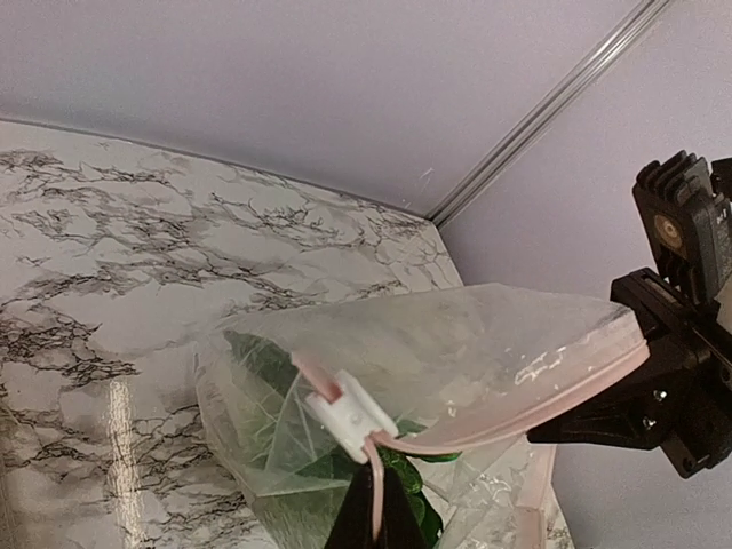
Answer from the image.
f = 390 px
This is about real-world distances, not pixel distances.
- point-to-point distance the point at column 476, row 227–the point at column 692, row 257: 67.3 centimetres
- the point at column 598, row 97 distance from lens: 56.6 centimetres
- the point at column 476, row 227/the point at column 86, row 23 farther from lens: the point at column 476, row 227
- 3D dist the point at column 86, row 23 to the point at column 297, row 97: 30.9 centimetres
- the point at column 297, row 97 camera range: 49.7 centimetres
